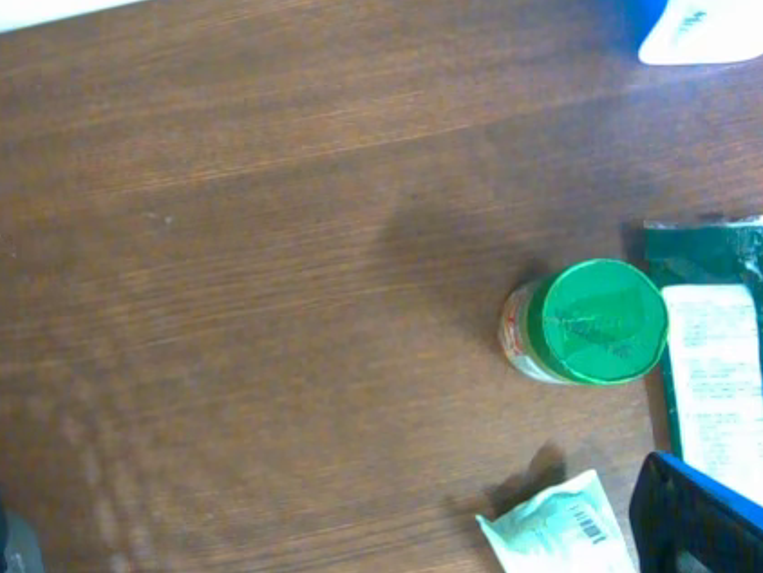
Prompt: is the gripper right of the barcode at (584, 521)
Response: no

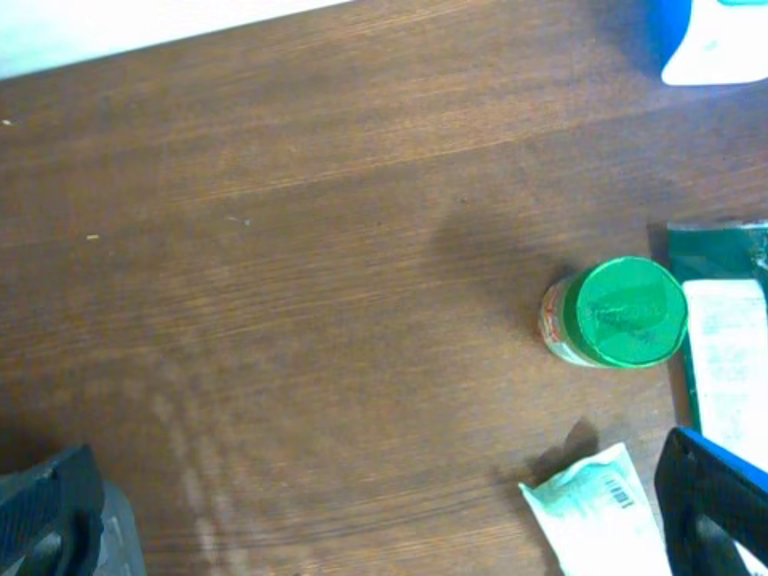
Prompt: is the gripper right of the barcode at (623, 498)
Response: no

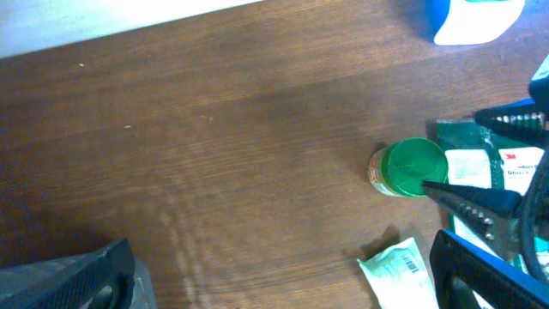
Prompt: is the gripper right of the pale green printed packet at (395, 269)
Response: no

